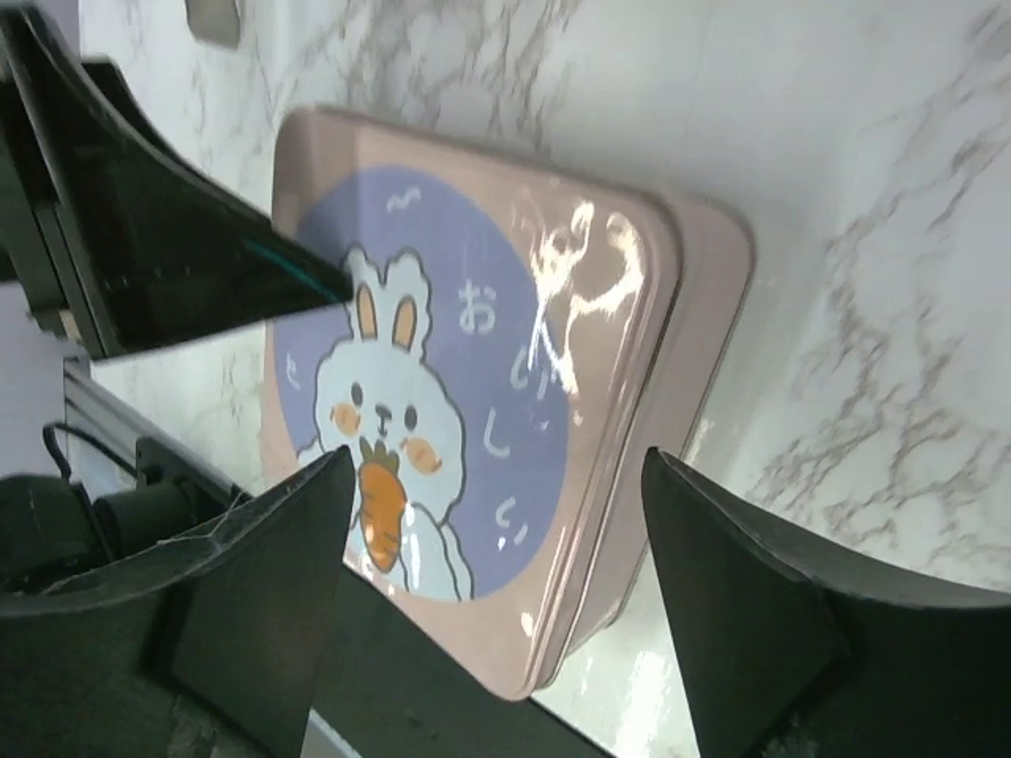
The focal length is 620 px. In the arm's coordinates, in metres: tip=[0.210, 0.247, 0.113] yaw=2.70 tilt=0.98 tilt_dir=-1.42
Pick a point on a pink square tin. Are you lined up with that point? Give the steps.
Pink square tin: at (531, 332)
Going straight down, the gripper lands at: (586, 439)
Error right in the image ≈ -0.018 m
Error up in the image ≈ 0.031 m
Image right, in the arm's axes = (cos(yaw), sin(yaw)) = (cos(2.70), sin(2.70)) = (-0.904, 0.427)
Image up, in the arm's axes = (-sin(yaw), cos(yaw)) = (-0.427, -0.904)
Move = error right × image right + error up × image up = -0.018 × (-0.904, 0.427) + 0.031 × (-0.427, -0.904) = (0.003, -0.036) m
New position = tip + move = (0.210, 0.247) + (0.003, -0.036) = (0.213, 0.211) m
Length of the move = √(0.003² + (-0.036)²) = 0.036 m
Lined up (within 0.02 m)? 0.036 ≥ 0.02, so no
